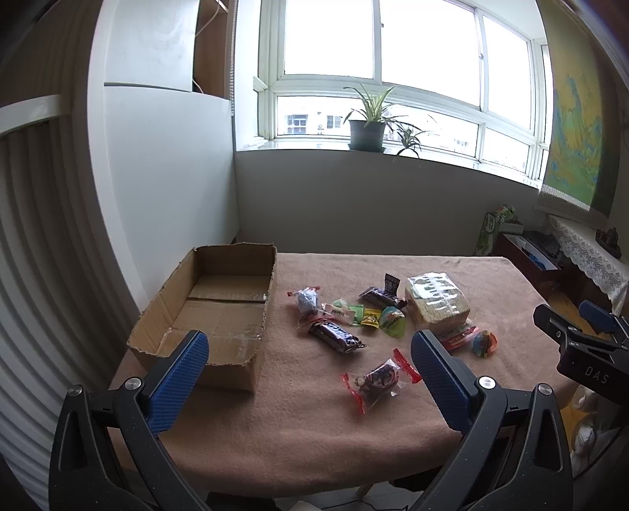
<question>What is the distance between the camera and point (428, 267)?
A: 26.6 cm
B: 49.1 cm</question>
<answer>B: 49.1 cm</answer>
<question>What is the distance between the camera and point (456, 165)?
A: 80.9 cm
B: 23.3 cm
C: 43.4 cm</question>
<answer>A: 80.9 cm</answer>
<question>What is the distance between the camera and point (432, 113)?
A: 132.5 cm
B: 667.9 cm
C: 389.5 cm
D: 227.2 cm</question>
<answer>A: 132.5 cm</answer>
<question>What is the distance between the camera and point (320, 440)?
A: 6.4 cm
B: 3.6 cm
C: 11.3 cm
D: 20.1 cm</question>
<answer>D: 20.1 cm</answer>
